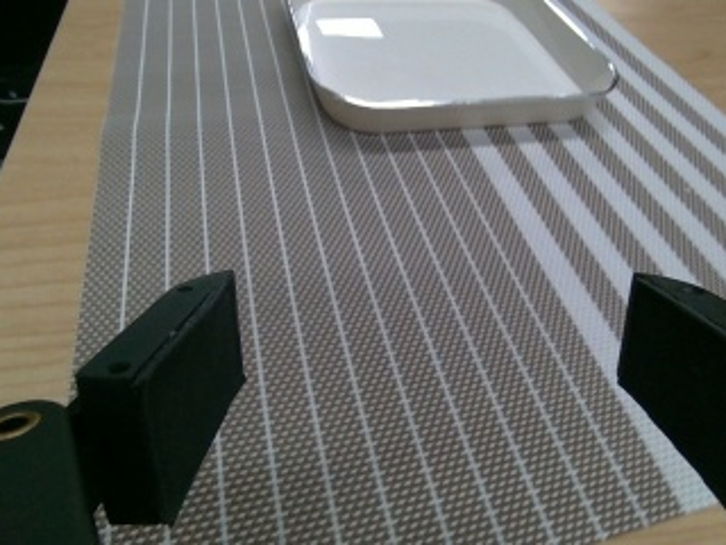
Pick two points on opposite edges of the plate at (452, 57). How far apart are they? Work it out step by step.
True size: about 15.4 cm
Edge pixels: (307, 65), (611, 65)
Size in pixels = 611 - 307 = 304 px
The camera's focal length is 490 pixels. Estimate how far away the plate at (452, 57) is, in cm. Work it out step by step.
Distance from the camera = focal length * true size / size in pixels = 490 * 15.4 / 304 = 24.8 cm
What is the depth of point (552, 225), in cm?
19.2
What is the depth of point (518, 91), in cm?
25.3
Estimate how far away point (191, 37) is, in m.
0.256
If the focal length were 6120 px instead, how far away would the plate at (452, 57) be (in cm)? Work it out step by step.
Distance from the camera = focal length * true size / size in pixels = 6120 * 15.4 / 304 = 310.0 cm
